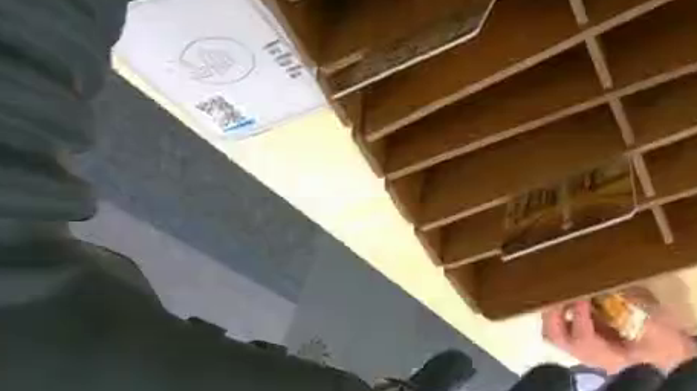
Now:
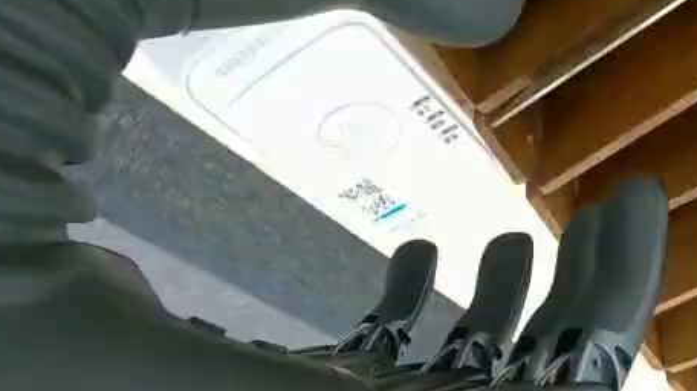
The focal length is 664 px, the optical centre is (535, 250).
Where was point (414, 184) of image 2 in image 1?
[262, 105]
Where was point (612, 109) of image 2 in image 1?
[417, 83]
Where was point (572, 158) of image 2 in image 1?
[389, 118]
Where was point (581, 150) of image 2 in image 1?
[393, 109]
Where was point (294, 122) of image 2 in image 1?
[160, 45]
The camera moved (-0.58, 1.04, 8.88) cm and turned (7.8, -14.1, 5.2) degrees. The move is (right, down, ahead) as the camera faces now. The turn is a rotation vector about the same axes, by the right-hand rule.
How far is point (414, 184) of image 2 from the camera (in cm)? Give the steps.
In image 1: (262, 105)
Lens distortion: small
Corrected for the turn = (262, 105) rotated by (-7.8, 14.1, -5.2) degrees = (435, 220)
Parallax in y = 220 - 184 = 36 px
Pixels from centre = 220 - 250 = -30 px
Depth = (focal length * move down - pixels from centre * move ahead) / parallax = (664 * 1.04 - (-30) * 8.88) / 36 = (690.56 - (-266.4)) / 36 = 956.96 / 36 = 26.6 cm
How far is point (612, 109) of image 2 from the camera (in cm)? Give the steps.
In image 1: (417, 83)
Lens distortion: small
Corrected for the turn = (417, 83) rotated by (-7.8, 14.1, -5.2) degrees = (573, 182)
Parallax in y = 182 - 109 = 73 px
Pixels from centre = 182 - 250 = -68 px
Depth = (focal length * move down - pixels from centre * move ahead) / parallax = (664 * 1.04 - (-68) * 8.88) / 73 = (690.56 - (-603.84)) / 73 = 1294.4 / 73 = 17.7 cm
